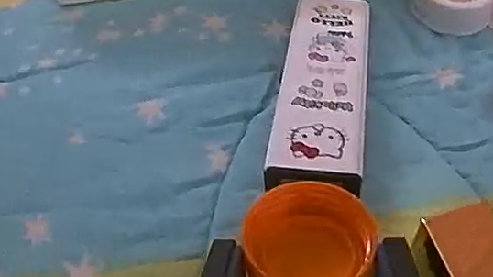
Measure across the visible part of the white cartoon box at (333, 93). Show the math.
Physical size ≈ 2.5 cm
Endpoints: (279, 90), (366, 96)
Size in the image = √((366 - 279)² + (96 - 90)²) = 87 px
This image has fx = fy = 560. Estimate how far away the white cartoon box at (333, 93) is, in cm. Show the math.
Depth = focal length · physical size / size in the image = 560 · 2.5 / 87 = 16.1 cm
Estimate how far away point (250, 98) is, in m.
0.169
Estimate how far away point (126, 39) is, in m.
0.185
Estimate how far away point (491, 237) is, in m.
0.119
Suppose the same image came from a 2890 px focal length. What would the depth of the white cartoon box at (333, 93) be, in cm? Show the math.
Depth = focal length · physical size / size in the image = 2890 · 2.5 / 87 = 83.0 cm
